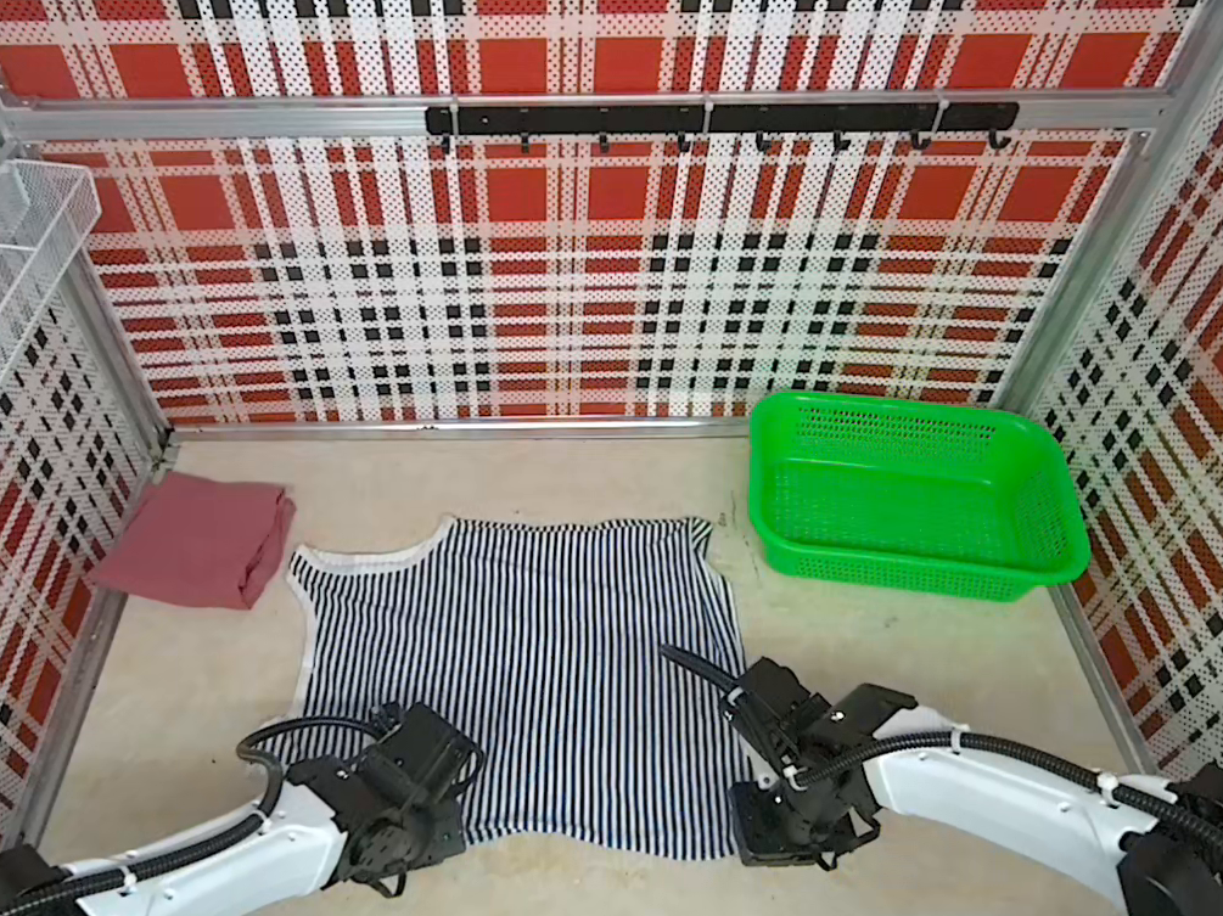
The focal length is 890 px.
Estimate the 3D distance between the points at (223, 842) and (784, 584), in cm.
74.0
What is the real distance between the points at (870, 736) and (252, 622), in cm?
71.4
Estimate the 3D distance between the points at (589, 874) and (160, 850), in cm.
46.7
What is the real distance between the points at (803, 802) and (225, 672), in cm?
65.0
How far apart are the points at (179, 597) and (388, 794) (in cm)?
49.3
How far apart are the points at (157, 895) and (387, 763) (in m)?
0.228
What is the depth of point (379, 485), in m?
1.188
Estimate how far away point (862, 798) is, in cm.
62.2
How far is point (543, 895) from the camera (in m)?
0.850
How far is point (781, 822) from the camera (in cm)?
74.2
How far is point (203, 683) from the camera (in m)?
0.990
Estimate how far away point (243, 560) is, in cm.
105.0
